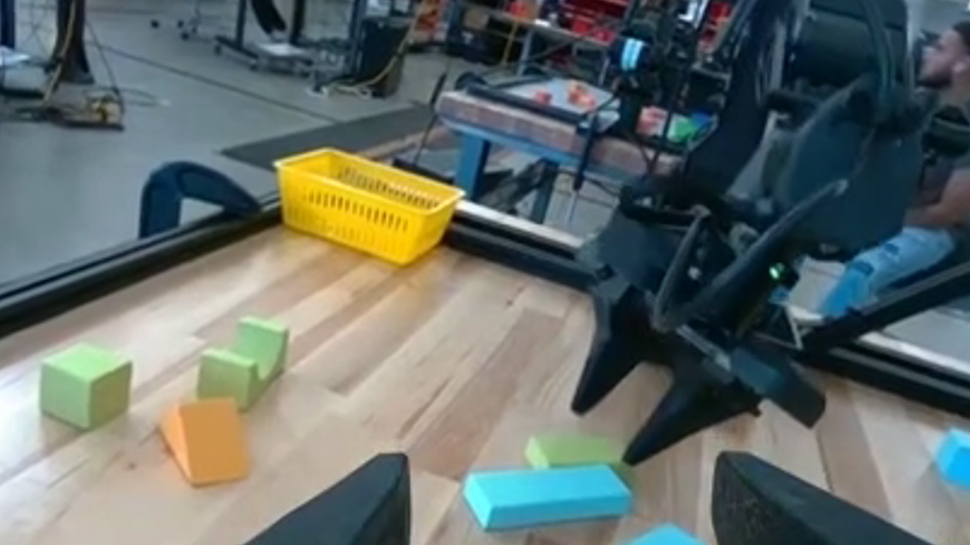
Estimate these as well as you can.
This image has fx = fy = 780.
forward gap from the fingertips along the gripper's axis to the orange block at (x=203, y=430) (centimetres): 24.9
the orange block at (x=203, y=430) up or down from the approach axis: down
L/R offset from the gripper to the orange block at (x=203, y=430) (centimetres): left 15.7
